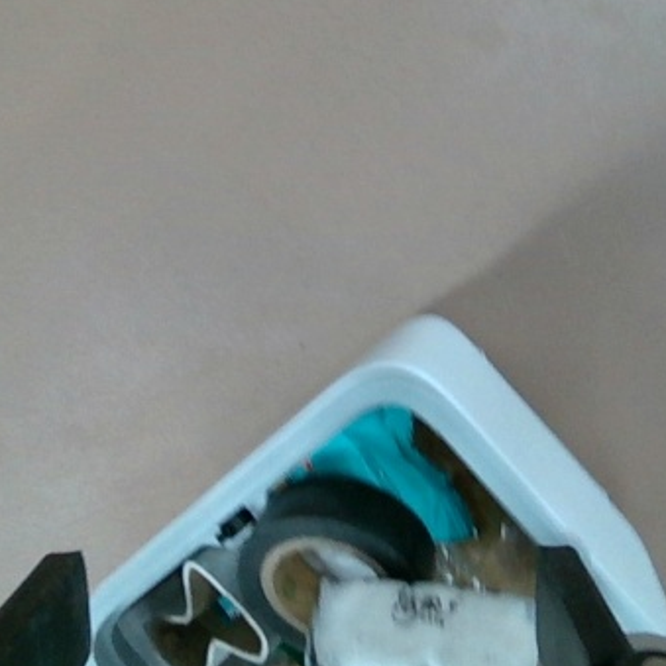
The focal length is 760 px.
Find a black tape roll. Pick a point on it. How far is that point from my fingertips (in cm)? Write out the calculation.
Where the fingertips would meet: pixel (314, 562), depth ≈ 16.4 cm
Black tape roll: pixel (327, 527), depth ≈ 21.6 cm
Ahead = object depth - fingertip depth = 21.6 - 16.4 = 5.2 cm
Right of the fingertips ≈ 0.0 cm
Down from the fingertips ≈ 0.9 cm
Straight-line distance = √(ahead² + right² + down²) = √(5.2² + 0.0² + 0.9²) = 5.3 cm
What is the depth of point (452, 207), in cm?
31.5
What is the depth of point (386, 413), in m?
0.234
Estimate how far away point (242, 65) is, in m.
0.324
